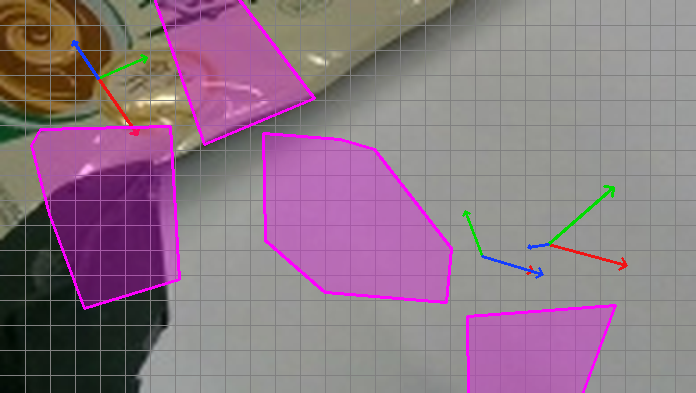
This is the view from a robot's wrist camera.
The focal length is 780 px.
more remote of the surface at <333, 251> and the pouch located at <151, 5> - The pouch located at <151, 5>.
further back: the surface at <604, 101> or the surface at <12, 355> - The surface at <604, 101>.
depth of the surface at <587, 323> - 17 centimeters.
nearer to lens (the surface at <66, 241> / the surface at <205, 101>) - The surface at <66, 241>.
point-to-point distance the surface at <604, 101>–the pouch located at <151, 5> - 13 centimeters.
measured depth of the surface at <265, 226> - 19 centimeters.
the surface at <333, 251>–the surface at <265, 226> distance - 2 centimeters.
